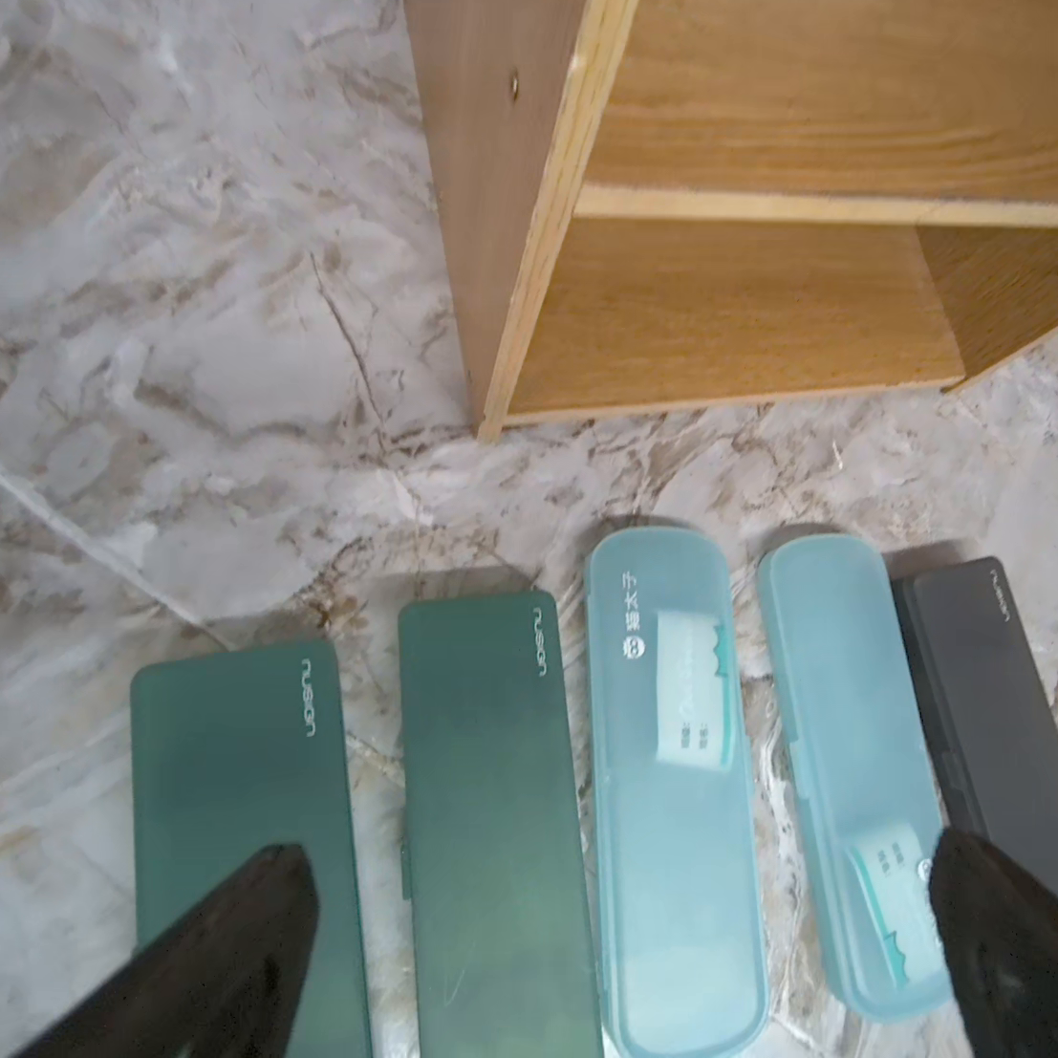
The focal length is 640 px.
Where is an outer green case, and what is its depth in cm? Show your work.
Location: (491, 785)
Edge pixels: (407, 837), (578, 823)
Span in the image = √((578 - 407)² + (837 - 823)²) = 172 px
Real span ≈ 6.7 cm
Distance = focal length × real span / span in the image = 640 × 6.7 / 172 = 24.9 cm
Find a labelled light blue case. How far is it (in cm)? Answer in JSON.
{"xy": [867, 797], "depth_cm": 31.9}
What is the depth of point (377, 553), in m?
0.29
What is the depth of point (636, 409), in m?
0.34
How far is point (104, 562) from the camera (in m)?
0.26
